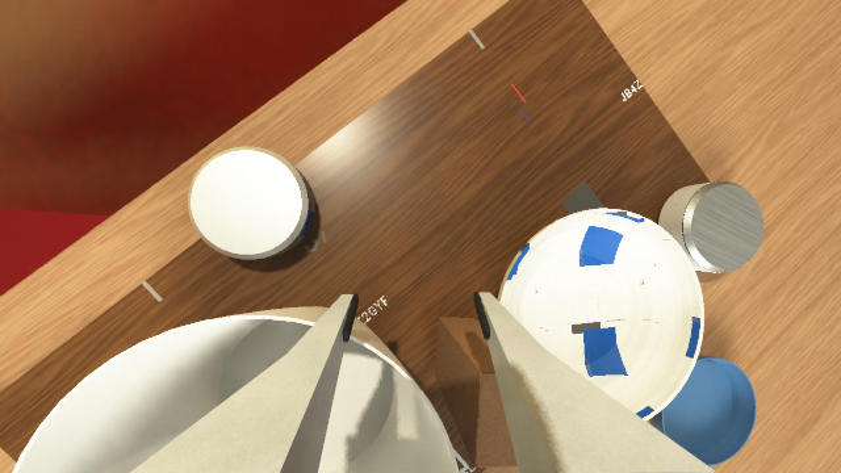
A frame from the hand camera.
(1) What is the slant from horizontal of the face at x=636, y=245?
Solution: 46°
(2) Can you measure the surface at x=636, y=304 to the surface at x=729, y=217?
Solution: 0.112 meters
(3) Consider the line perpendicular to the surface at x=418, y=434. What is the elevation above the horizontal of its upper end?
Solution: 11°
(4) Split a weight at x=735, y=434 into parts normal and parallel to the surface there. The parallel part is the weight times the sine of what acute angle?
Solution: 79°
